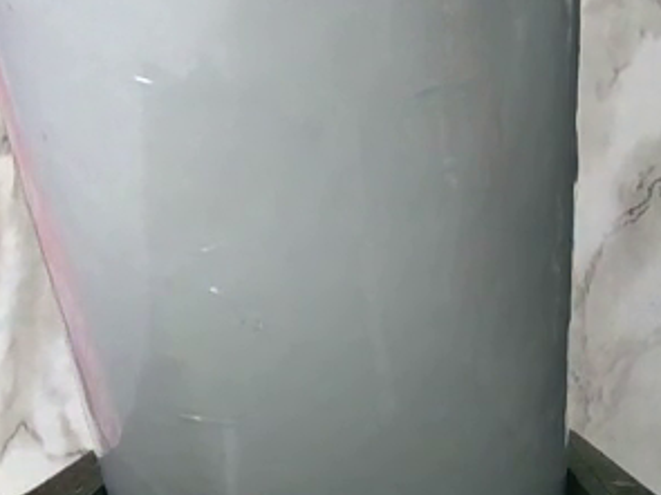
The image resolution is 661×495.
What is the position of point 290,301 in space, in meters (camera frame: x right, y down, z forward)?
(-0.004, 0.005, 0.081)

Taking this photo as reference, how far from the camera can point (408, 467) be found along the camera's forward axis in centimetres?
8.8

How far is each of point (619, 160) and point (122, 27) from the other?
0.838ft

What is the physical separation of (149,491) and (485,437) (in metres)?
0.038

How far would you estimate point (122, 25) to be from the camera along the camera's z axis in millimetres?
75

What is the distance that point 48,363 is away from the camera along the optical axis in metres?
0.337

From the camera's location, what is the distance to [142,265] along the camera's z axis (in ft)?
0.271

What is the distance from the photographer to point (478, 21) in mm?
76

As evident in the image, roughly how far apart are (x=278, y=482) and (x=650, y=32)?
0.888ft

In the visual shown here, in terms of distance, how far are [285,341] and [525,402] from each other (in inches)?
1.11

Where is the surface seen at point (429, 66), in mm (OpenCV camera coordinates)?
(8, -15, 76)

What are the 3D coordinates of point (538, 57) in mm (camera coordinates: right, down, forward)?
(19, -17, 82)

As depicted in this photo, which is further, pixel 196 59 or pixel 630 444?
pixel 630 444

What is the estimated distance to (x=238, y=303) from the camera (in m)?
0.081

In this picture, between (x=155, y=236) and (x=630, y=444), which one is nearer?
(x=155, y=236)

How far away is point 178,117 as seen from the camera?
76 mm

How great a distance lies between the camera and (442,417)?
8.7 cm

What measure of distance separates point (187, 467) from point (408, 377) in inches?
1.00

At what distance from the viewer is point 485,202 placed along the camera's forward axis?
82 millimetres
